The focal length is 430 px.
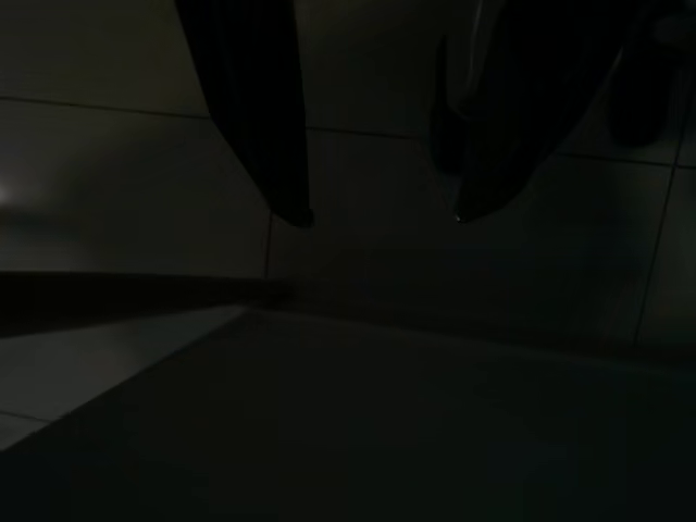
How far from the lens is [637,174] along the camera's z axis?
1.959ft

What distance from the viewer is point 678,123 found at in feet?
1.90

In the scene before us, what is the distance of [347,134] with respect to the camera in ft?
2.10

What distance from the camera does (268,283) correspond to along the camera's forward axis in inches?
26.32

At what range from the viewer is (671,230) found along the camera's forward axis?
60.5cm

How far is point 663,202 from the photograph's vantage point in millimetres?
600

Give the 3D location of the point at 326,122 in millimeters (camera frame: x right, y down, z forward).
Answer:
(-33, -218, 642)

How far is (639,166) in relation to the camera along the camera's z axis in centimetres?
59.5

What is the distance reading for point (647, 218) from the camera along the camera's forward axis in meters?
0.61

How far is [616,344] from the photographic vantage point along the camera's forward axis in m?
0.63
